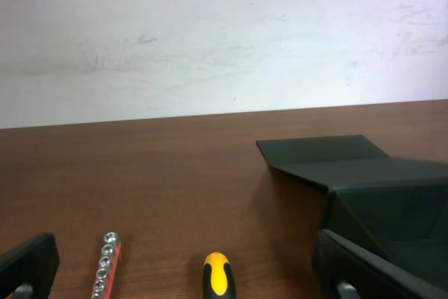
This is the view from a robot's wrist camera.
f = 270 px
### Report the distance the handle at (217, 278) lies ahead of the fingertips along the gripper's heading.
~9.0 centimetres

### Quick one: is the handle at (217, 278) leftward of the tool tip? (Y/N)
N

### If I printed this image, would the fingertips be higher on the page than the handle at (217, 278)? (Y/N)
Y

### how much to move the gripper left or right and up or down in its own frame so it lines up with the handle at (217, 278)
right: 2.8 centimetres, down: 13.1 centimetres

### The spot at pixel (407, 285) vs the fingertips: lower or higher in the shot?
lower

